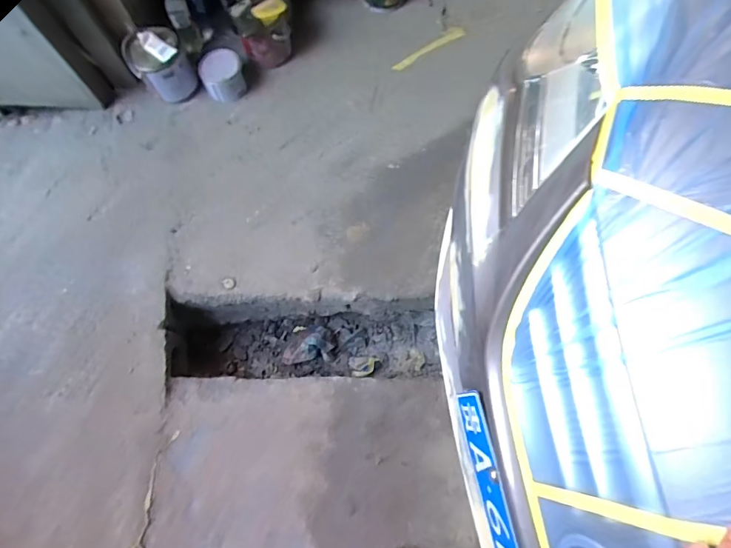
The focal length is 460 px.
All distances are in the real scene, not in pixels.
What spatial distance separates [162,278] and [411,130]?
90.0cm

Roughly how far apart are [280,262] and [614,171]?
1.033 meters

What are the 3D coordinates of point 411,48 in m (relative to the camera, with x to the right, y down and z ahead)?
(0.161, -0.783, 1.591)

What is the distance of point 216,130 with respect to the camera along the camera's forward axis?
1498mm

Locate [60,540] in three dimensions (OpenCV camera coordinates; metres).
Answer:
(-0.734, 0.641, 1.101)

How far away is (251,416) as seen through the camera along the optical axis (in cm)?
117.1

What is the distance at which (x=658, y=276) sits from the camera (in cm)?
41.3

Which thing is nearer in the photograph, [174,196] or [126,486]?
[126,486]

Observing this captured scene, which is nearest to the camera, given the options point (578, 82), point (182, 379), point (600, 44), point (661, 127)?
point (661, 127)

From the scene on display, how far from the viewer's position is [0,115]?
1.758 metres

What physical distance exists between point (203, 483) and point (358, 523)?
1.277 feet

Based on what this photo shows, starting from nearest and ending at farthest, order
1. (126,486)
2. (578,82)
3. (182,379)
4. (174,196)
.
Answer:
(578,82) < (126,486) < (182,379) < (174,196)

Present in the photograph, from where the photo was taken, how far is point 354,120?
1.514 metres

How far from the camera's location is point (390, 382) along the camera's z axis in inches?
46.97

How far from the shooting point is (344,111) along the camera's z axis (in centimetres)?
154.0

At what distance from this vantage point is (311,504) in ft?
3.589

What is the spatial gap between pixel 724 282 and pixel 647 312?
0.062 m

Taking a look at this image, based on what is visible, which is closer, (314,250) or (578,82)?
(578,82)

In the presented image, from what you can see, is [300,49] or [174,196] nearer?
[174,196]

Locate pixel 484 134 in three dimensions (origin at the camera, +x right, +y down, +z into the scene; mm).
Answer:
(171, -199, 654)

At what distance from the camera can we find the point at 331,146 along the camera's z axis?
1479 millimetres

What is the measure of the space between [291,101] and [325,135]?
0.682 feet

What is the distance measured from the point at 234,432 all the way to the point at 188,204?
0.686 m
